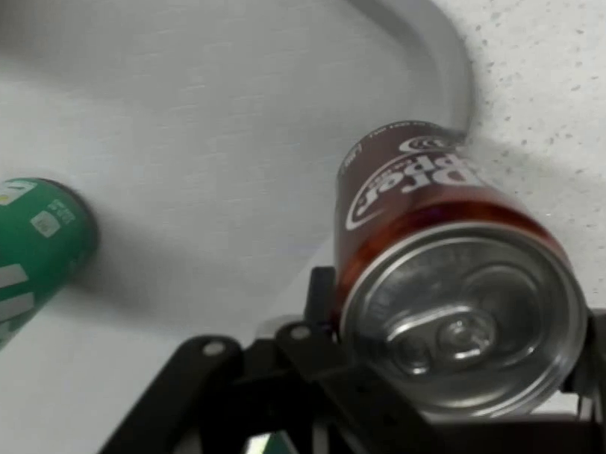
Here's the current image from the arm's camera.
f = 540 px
how far away is the point at 52,260 from the point at 151,4
(Unit: centimeters) Answer in JSON.
=> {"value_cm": 12.1}
Given the point at 589,31 and the point at 92,255, return the one farther from the camera. Answer in JSON.
=> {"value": "point at 92,255"}
What is the depth value of the point at 151,4 in centimeters? Answer in JSON.
=> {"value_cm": 23.8}
